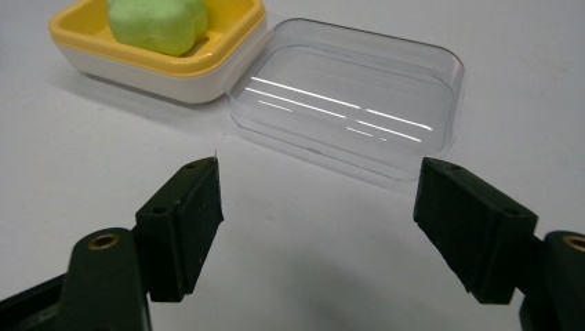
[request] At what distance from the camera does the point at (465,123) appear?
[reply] Estimated at 18.0 cm.
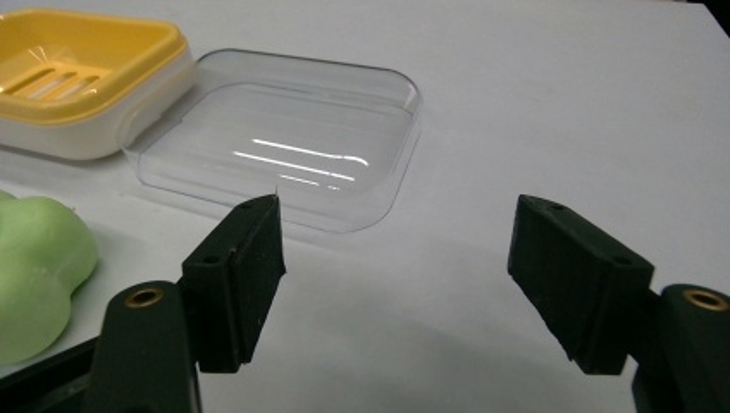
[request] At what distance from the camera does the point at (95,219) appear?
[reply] Estimated at 16.1 cm.
